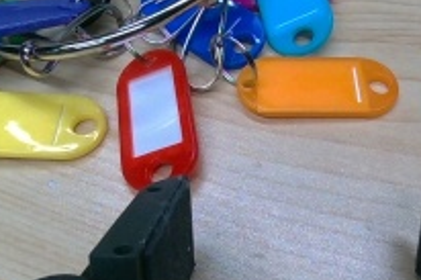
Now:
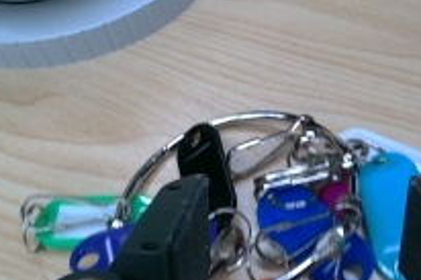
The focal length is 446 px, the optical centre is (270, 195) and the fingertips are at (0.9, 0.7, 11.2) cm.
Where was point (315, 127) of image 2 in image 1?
out of view
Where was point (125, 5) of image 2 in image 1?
out of view
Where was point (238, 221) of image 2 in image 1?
[118, 3]
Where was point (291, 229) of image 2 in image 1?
out of view
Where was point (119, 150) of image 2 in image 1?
out of view
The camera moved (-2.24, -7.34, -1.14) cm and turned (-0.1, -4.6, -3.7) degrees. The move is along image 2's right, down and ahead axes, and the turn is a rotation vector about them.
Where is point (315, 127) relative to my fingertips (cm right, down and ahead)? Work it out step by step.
Match in image 1: out of view, so can't triangulate
Depth by eye: about 17.6 cm
Right of the camera = (x - centre x) * depth / focal length = (315 - 270) * 17.6 / 446 = 1.8 cm
Down from the camera = (y - centre y) * depth / focal length = (127 - 195) * 17.6 / 446 = -2.7 cm
Offset = (right, down, depth) - fingertips = (1.8, -2.7, 17.6) - (0.9, 0.7, 11.2) = (0.9, -3.4, 6.4) cm
Would the fingertips close on that exact spot? no
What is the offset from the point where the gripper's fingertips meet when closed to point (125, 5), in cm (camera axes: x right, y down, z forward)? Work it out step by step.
Match in image 1: out of view, so can't triangulate
Depth by eye: about 20.7 cm
Right of the camera = (x - centre x) * depth / focal length = (125 - 270) * 20.7 / 446 = -6.7 cm
Down from the camera = (y - centre y) * depth / focal length = (5 - 195) * 20.7 / 446 = -8.8 cm
Offset = (right, down, depth) - fingertips = (-6.7, -8.8, 20.7) - (0.9, 0.7, 11.2) = (-7.6, -9.5, 9.5) cm
Would the fingertips close on that exact spot? no
